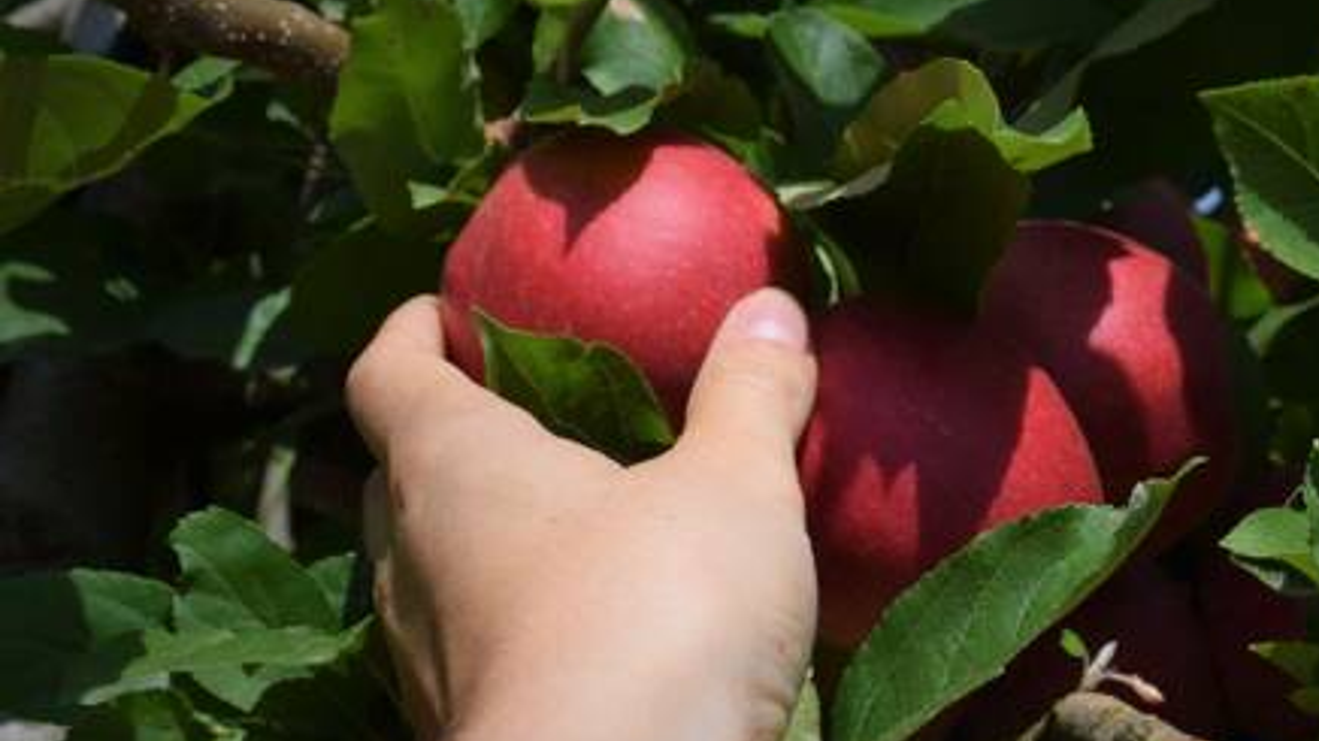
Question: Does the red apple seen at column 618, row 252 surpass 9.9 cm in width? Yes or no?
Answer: no

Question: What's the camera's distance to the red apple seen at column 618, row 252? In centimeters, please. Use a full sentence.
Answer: From where the picture was taken, the red apple seen at column 618, row 252 is about 76.4 cm away.

